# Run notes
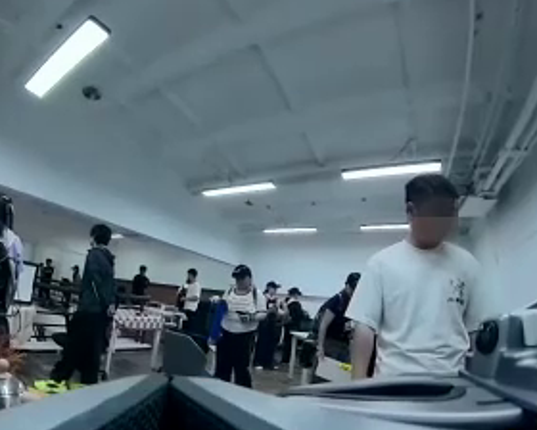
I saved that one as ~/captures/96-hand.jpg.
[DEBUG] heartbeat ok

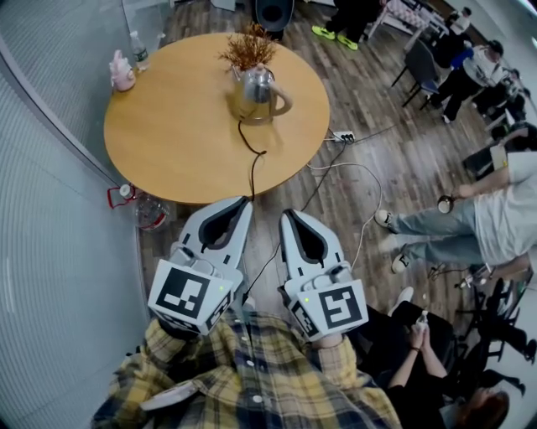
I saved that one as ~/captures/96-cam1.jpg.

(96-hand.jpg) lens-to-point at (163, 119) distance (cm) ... 410
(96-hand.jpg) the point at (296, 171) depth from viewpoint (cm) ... 546
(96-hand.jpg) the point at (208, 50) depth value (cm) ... 301
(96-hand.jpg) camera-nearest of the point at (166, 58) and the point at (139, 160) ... point at (166, 58)
